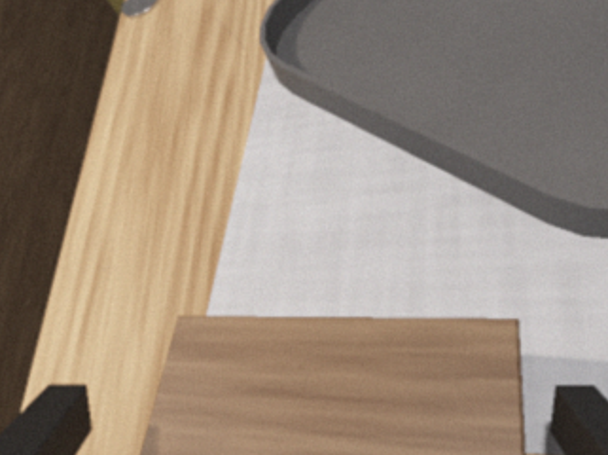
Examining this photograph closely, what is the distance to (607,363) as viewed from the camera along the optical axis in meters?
0.16

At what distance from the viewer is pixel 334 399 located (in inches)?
5.87

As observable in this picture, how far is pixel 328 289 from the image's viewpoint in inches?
7.84

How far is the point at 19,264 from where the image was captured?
24.56 inches

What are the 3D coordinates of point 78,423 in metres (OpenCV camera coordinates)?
(-0.048, 0.042, 0.124)

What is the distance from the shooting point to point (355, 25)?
0.26 metres

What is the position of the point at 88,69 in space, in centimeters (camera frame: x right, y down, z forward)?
(-30.7, -22.6, 81.7)

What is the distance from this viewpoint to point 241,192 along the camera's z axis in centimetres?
23.6

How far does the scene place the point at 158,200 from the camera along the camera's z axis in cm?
25.0

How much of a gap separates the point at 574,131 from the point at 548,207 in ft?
0.12

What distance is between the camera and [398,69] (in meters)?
0.24

